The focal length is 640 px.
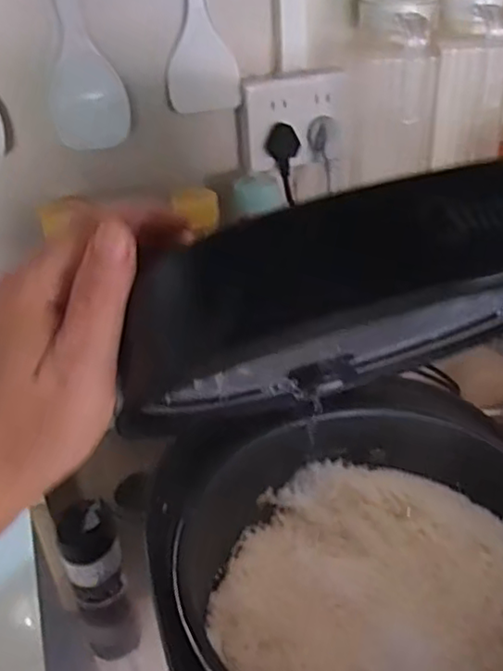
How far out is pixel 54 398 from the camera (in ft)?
0.753

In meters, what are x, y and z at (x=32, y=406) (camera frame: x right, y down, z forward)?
(-0.078, 0.025, 0.230)

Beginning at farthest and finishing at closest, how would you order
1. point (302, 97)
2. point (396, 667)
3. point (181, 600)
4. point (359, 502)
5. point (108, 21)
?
point (302, 97), point (108, 21), point (359, 502), point (396, 667), point (181, 600)

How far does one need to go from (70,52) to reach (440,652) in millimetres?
537

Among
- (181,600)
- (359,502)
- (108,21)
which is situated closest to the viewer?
(181,600)

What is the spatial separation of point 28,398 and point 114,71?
424 millimetres

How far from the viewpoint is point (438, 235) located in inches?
7.91

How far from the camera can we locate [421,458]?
50.6 centimetres

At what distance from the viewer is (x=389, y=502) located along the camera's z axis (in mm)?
449

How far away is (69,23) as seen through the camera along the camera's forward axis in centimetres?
54.1

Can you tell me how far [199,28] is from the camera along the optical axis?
0.584 meters

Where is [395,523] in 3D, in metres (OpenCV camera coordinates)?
(0.100, 0.130, 0.448)

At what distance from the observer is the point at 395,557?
1.456 ft

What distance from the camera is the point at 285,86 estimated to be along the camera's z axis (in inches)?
24.76

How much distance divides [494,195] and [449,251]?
2.5cm

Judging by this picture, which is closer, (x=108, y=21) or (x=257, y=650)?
(x=257, y=650)

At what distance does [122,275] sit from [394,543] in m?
0.307

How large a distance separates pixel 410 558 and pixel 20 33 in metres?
0.524

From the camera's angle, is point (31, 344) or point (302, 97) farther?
point (302, 97)

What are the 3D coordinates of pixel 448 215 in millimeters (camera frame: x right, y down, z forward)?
(62, -38, 200)

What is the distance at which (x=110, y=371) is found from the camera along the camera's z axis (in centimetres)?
23.8

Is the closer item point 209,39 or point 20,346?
point 20,346

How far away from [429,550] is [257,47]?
479 mm
